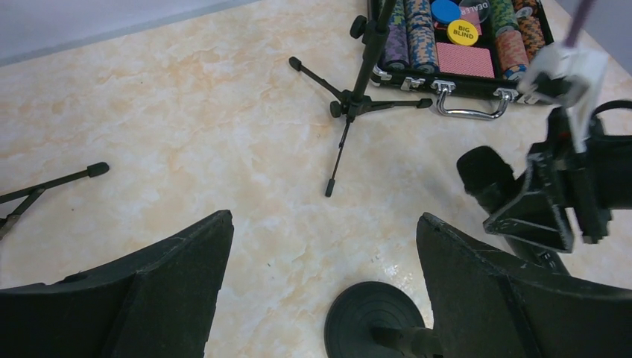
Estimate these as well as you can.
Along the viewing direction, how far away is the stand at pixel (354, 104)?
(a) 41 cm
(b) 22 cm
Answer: a
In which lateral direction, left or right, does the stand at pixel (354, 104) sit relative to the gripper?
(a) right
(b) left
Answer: a
